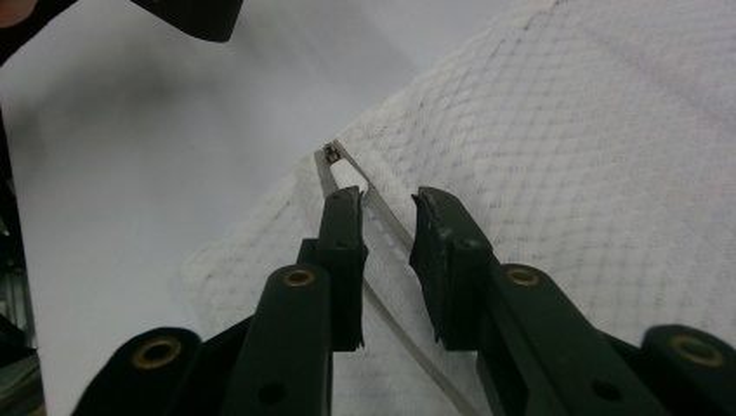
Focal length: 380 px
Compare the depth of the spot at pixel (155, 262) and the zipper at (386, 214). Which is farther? the spot at pixel (155, 262)
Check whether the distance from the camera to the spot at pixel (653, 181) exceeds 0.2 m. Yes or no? no
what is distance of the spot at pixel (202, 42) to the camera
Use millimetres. around 229 mm
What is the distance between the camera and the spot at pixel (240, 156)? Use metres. around 0.180 m
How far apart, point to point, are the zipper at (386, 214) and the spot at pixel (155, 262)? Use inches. around 4.4 in
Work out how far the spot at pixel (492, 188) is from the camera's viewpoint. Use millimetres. around 133 mm
